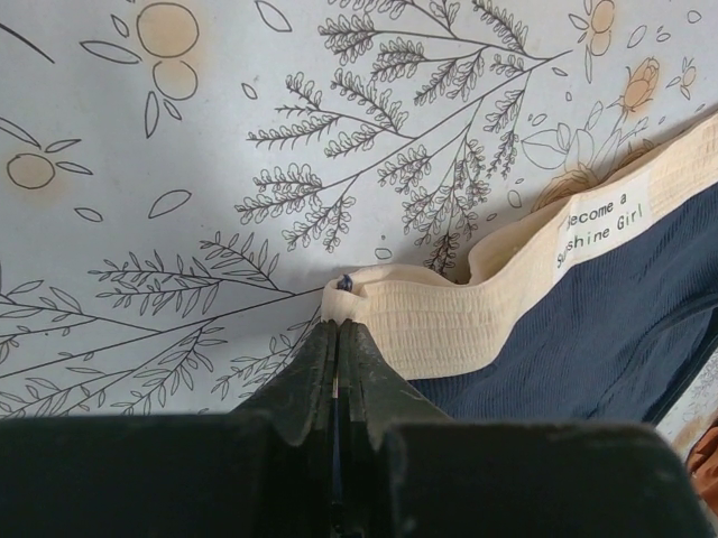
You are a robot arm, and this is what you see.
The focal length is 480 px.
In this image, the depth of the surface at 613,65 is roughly 173 millimetres.
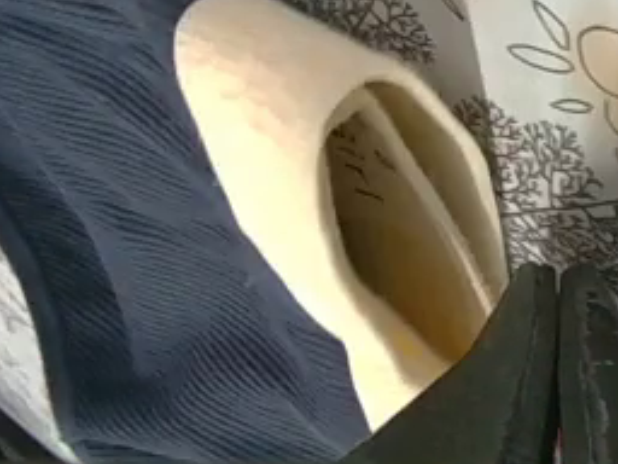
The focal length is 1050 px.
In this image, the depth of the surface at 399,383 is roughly 151 millimetres.
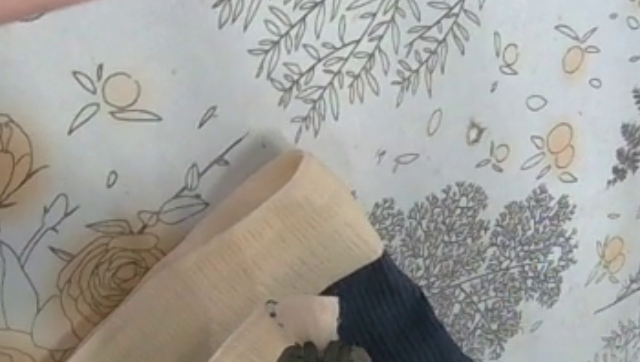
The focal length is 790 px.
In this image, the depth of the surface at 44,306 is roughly 169 millimetres.
